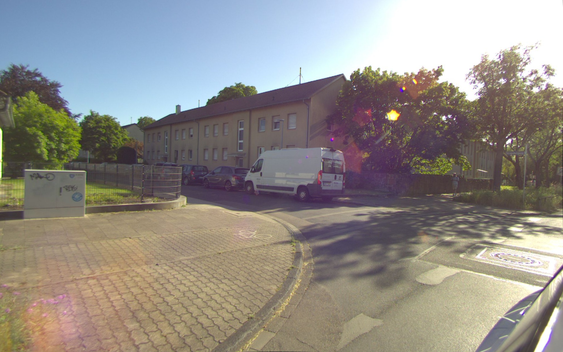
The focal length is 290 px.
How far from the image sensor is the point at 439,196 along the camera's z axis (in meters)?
19.3

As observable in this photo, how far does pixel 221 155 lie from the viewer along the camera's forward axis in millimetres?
33468

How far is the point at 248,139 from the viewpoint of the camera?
97.8 feet

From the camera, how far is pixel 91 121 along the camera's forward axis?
5052cm

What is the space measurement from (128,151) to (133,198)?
40.1m

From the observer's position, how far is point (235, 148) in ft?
103

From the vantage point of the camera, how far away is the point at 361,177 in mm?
19630

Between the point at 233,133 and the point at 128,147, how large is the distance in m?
24.0

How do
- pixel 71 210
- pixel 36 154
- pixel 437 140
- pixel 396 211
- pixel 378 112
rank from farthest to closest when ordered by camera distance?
pixel 36 154
pixel 378 112
pixel 437 140
pixel 396 211
pixel 71 210

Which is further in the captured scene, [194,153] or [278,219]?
[194,153]

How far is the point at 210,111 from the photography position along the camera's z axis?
120 feet

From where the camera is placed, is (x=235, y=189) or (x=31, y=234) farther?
(x=235, y=189)

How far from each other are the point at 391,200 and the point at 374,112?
27.8 ft

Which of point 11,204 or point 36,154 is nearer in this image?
point 11,204

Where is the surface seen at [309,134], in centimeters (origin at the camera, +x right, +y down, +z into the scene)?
(268, -305, 2446)

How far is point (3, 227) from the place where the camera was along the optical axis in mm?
5617

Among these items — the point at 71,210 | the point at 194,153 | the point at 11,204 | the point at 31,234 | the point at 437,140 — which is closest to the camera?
the point at 31,234

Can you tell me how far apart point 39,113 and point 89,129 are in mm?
34348

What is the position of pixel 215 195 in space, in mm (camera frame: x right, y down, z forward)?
(-3178, 1127, 14898)

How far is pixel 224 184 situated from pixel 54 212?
1181 cm

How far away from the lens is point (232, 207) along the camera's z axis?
10.6 m

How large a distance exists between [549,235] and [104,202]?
12.1m

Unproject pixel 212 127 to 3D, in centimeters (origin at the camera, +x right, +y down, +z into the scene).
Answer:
(-782, -517, 3484)
